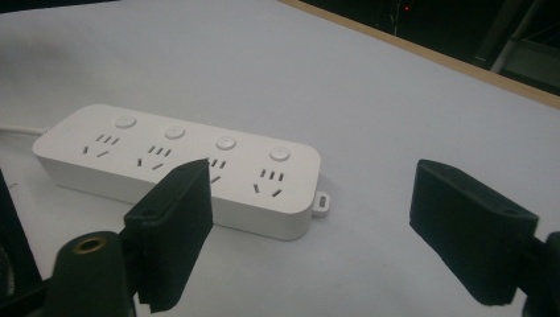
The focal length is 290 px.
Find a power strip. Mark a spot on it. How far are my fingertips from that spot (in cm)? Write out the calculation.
Where the fingertips would meet: at (302, 175), depth ≈ 11.2 cm
Power strip: at (114, 148), depth ≈ 20.6 cm
Forward = object depth - fingertip depth = 20.6 - 11.2 = 9.4 cm
Right of the fingertips ≈ -12.8 cm
Down from the fingertips ≈ -1.3 cm
Total distance = √(forward² + right² + down²) = √(9.4² + (-12.8)² + (-1.3)²) = 15.9 cm
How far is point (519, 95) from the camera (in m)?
0.390
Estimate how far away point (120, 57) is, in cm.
37.5
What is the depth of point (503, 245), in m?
0.066
